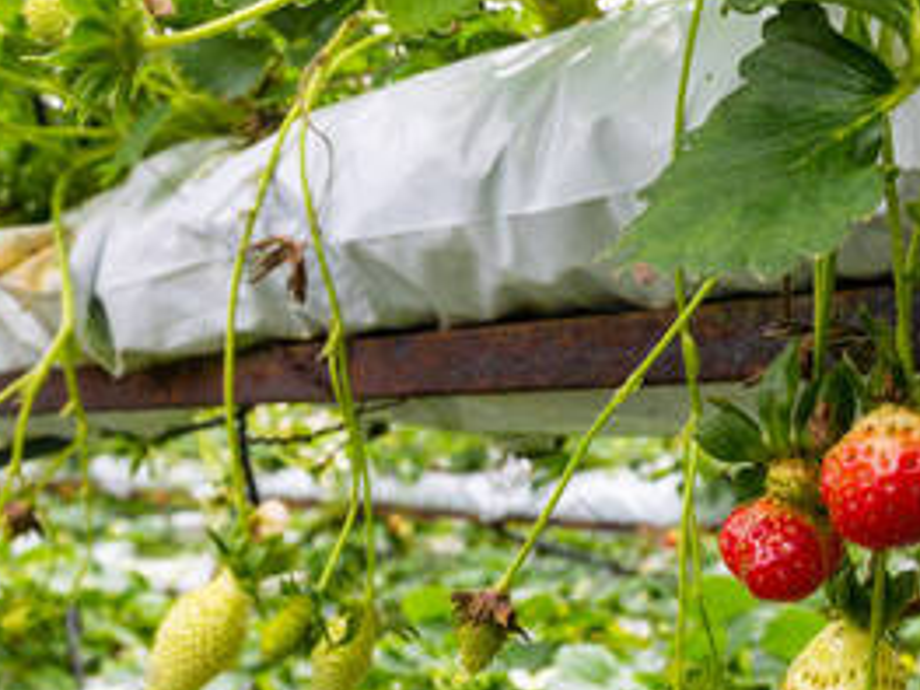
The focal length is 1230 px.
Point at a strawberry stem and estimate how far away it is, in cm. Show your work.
Position in the image: (344, 376)
Edges: (351, 19), (372, 607)
Size in pixels = √((372 − 351)² + (607 − 19)²) = 588 px
True size ≈ 17.2 cm
Distance = focal length × true size / size in pixels = 1230 × 17.2 / 588 = 36.0 cm
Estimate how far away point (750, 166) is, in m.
0.22
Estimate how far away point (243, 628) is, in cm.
34.7
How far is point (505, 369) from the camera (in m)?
0.35
